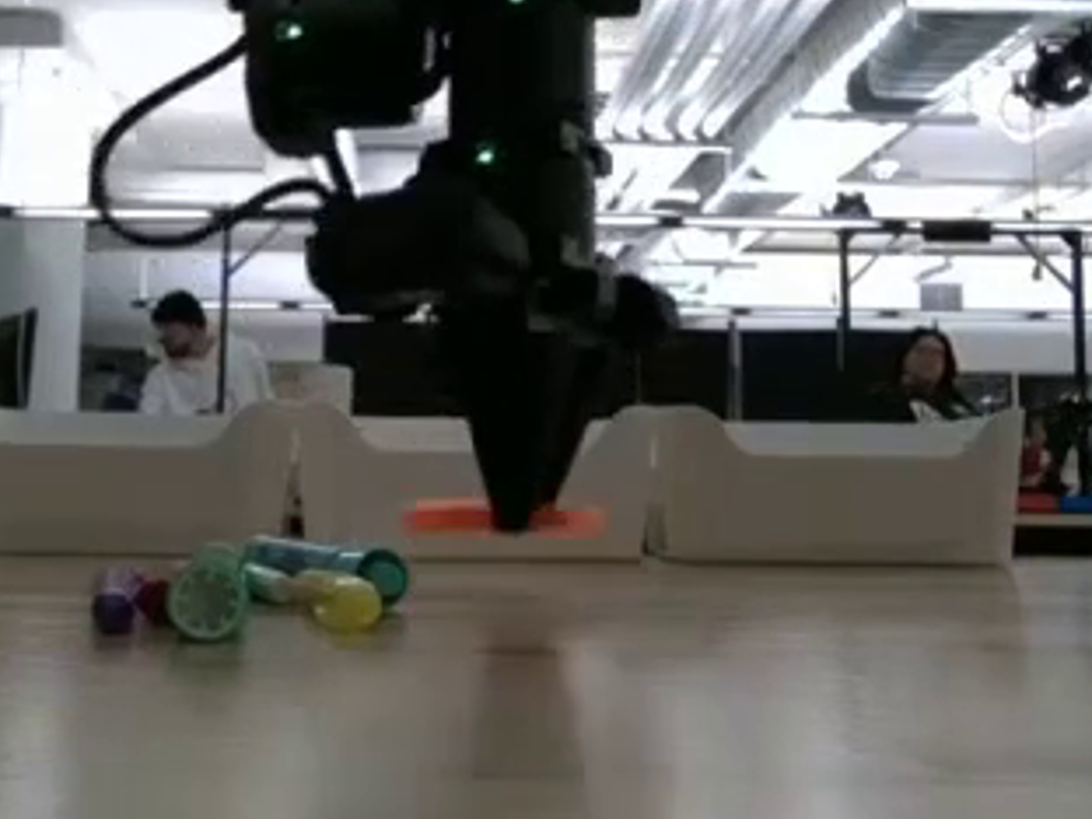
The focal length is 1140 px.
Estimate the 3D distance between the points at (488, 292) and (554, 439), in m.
0.086
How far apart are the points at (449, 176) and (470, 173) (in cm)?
1.4
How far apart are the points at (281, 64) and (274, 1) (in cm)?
2.5
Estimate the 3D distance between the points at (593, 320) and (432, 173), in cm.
9.9
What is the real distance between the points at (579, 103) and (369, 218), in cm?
8.8
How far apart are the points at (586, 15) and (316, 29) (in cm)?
10.0
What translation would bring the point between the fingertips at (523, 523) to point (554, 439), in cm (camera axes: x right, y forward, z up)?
1.0, -1.4, 3.2
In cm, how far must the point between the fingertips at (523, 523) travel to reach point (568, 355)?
6.9
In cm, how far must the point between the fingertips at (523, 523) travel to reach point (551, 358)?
6.9
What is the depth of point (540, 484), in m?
0.418
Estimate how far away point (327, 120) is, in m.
0.443
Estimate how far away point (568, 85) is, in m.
0.416
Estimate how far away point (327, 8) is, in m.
0.425
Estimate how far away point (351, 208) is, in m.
0.427
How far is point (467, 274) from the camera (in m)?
0.342
